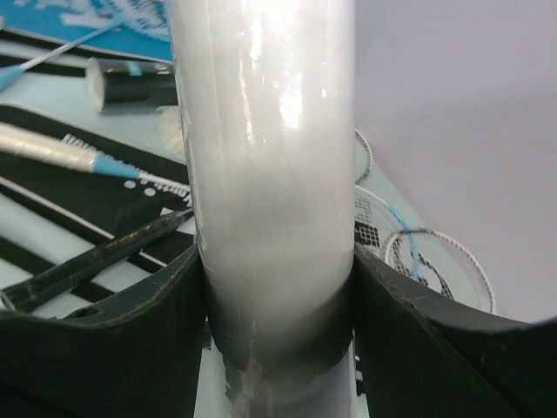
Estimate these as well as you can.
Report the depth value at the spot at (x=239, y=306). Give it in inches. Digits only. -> 4
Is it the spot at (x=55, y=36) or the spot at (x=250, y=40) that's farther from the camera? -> spot at (x=55, y=36)
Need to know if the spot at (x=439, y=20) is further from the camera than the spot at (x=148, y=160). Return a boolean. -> true
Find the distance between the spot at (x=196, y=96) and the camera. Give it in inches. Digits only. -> 4
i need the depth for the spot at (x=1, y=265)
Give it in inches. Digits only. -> 12
